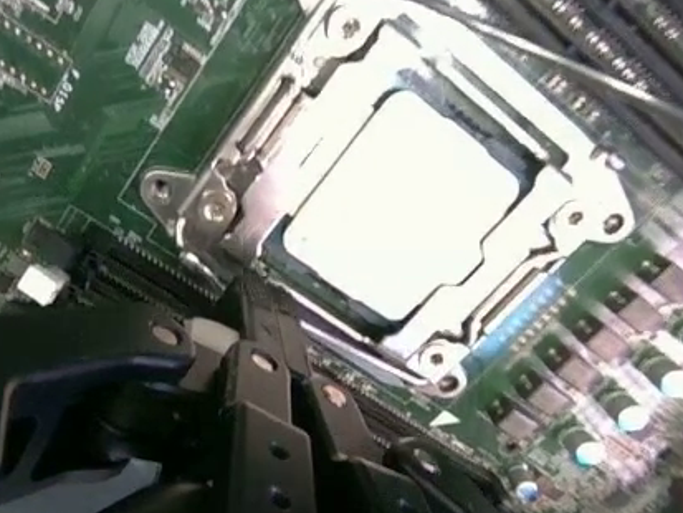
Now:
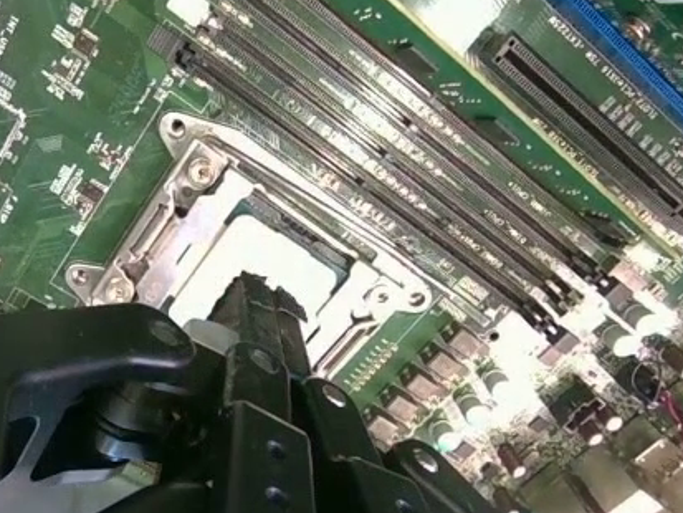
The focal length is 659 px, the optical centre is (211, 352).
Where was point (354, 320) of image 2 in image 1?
[531, 251]
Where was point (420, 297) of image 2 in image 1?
[618, 220]
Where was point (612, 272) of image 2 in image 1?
out of view
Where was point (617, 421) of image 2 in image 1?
out of view
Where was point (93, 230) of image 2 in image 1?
[182, 122]
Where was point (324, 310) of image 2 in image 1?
[493, 236]
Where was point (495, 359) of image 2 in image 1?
out of view
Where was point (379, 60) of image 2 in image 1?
out of view
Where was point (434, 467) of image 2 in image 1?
on the gripper
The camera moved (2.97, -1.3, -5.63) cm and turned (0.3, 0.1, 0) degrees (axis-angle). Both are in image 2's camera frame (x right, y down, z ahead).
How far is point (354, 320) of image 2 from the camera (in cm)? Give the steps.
Match in image 1: (531, 251)
Lens distortion: small
With the camera's turn undone = (531, 251) rotated by (-0.3, -0.1, 0) degrees = (529, 255)
Parallax in x = 529 − 354 = 175 px
Pixels from centre = 529 − 211 = 318 px
Depth = (focal length × move right − pixels from centre × move ahead) / parallax = (659 × 2.97 − 318 × (-5.63)) / 175 = (1957.23 − (-1790.34)) / 175 = 3747.57 / 175 = 21.4 cm
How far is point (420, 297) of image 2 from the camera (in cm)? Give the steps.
Match in image 1: (618, 220)
Lens distortion: small
With the camera's turn undone = (618, 220) rotated by (-0.3, -0.1, 0) degrees = (616, 224)
Parallax in x = 616 − 420 = 196 px
Pixels from centre = 616 − 211 = 405 px
Depth = (focal length × move right − pixels from centre × move ahead) / parallax = (659 × 2.97 − 405 × (-5.63)) / 196 = (1957.23 − (-2280.15)) / 196 = 4237.38 / 196 = 21.6 cm
